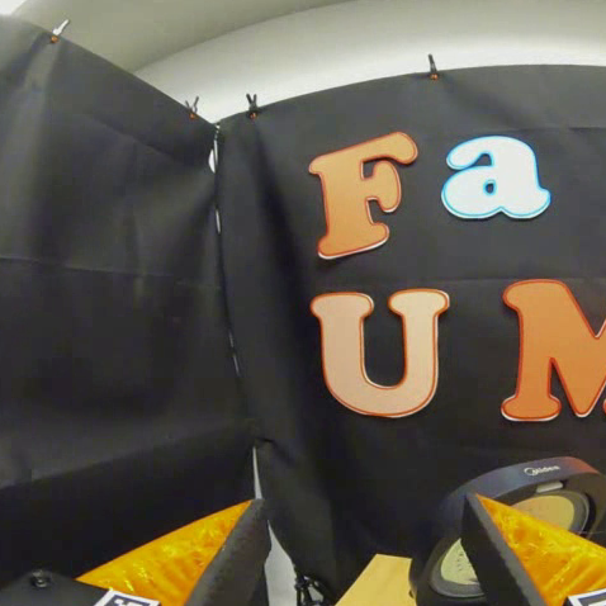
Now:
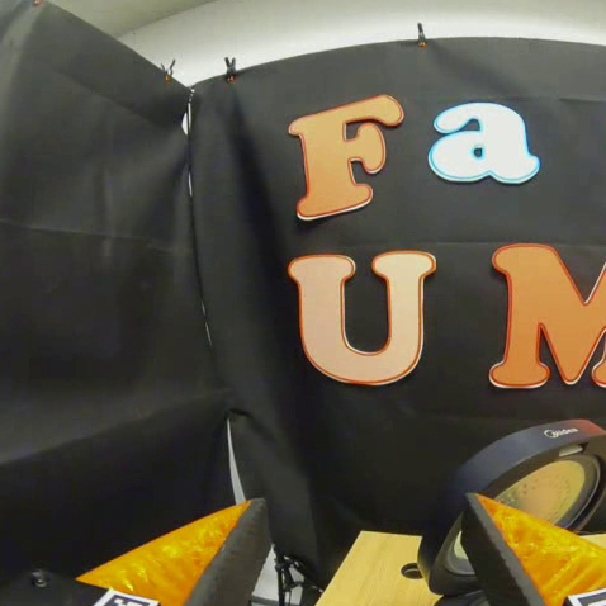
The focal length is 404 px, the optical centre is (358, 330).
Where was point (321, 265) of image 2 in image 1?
[341, 303]
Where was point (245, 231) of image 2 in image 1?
[270, 269]
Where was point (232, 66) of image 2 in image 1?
[254, 103]
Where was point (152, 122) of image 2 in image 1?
[179, 161]
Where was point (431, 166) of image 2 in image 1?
[445, 204]
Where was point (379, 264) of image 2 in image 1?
[396, 301]
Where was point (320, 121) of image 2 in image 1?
[338, 159]
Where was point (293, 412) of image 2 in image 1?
[317, 441]
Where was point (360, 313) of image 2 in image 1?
[378, 349]
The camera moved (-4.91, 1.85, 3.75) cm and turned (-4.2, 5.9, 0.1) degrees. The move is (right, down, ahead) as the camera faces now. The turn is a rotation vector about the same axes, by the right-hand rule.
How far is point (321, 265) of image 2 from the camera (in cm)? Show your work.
Match in image 1: (341, 303)
Lens distortion: too large to triangulate
Depth ≈ 82.6 cm
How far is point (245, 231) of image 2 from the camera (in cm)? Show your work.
Match in image 1: (270, 269)
Lens distortion: too large to triangulate
Depth ≈ 88.7 cm
